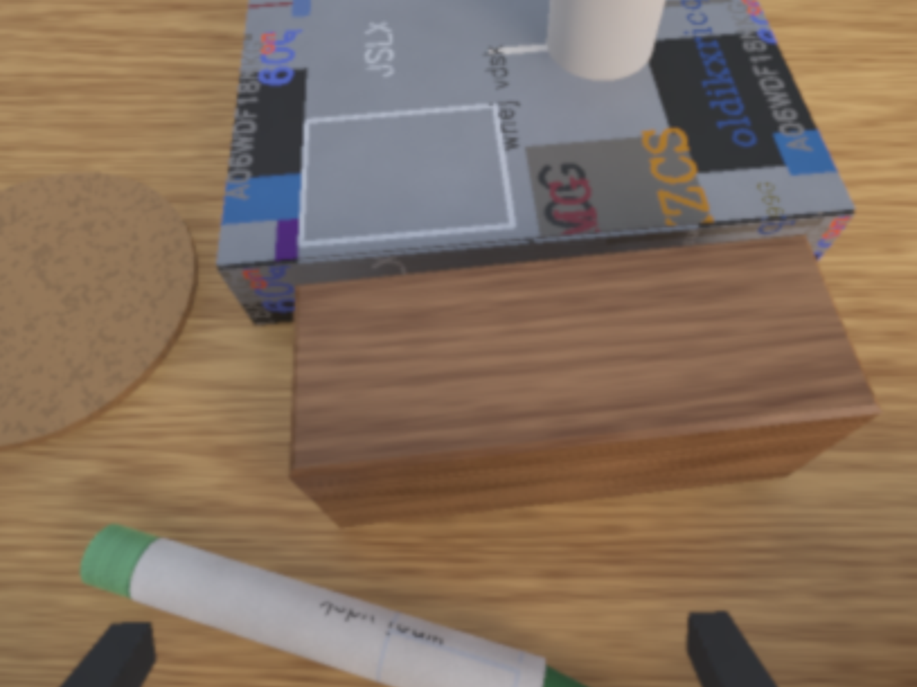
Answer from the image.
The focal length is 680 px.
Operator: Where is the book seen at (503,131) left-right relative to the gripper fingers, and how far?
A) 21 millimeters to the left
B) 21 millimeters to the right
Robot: B) 21 millimeters to the right
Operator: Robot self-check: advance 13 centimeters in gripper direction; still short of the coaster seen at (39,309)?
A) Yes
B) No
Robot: B) No
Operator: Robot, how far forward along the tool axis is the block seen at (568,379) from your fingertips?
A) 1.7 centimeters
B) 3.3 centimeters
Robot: A) 1.7 centimeters
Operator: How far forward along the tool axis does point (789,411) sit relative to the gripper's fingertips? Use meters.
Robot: 0.011 meters
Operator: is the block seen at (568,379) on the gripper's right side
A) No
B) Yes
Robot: B) Yes
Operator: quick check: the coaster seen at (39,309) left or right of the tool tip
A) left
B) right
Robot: A) left
